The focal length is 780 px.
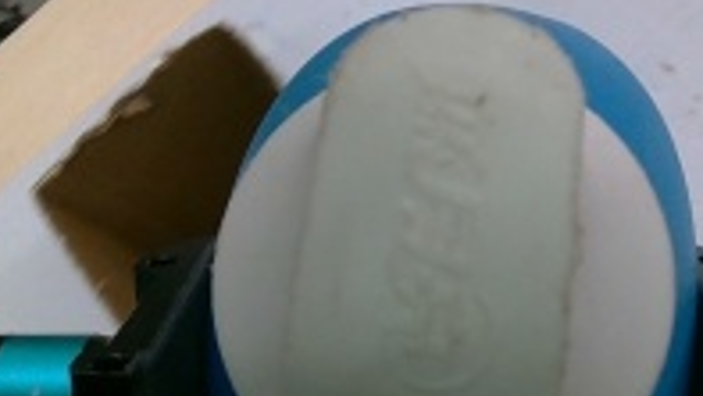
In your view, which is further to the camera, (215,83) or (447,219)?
(215,83)

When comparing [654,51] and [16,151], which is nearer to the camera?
[654,51]

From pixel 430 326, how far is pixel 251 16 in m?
0.425

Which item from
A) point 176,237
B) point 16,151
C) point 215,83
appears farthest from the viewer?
point 16,151

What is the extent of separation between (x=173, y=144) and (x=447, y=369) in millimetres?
279

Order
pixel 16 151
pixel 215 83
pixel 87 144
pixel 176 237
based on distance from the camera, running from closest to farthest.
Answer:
pixel 87 144 → pixel 215 83 → pixel 176 237 → pixel 16 151

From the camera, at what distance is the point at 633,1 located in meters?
0.440

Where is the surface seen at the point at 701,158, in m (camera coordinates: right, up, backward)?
(0.186, 0.020, -0.413)

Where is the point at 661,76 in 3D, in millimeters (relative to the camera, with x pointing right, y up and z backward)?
(169, 65, -427)

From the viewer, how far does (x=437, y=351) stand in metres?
0.067

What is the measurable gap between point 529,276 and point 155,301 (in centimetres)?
4.4

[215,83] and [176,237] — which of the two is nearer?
[215,83]

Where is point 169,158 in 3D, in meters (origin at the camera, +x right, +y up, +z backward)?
(-0.079, 0.016, -0.339)

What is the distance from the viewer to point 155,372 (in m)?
0.077

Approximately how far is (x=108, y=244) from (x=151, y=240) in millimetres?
55

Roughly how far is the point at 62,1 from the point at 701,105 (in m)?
0.391

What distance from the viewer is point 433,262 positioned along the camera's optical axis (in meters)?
0.067

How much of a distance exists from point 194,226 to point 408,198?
349 millimetres

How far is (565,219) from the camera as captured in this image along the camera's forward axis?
68mm

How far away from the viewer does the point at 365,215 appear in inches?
2.70

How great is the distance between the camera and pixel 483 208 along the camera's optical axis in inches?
2.66

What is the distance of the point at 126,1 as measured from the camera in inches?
19.79

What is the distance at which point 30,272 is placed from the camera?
449 mm
